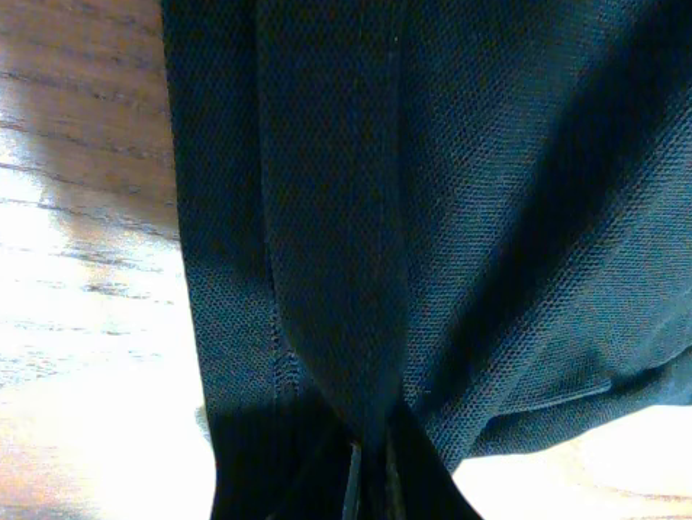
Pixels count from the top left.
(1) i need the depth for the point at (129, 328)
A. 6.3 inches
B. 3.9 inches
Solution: B.
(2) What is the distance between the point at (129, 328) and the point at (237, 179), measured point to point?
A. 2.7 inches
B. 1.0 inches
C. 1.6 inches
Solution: C.
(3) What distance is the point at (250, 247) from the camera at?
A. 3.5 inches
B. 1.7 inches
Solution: A.
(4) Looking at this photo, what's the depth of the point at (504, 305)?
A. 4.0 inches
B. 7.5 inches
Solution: A.
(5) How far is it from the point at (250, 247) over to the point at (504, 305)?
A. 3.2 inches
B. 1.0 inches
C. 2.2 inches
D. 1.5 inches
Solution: C.
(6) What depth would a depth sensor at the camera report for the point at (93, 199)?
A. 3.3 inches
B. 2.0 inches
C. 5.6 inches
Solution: A.
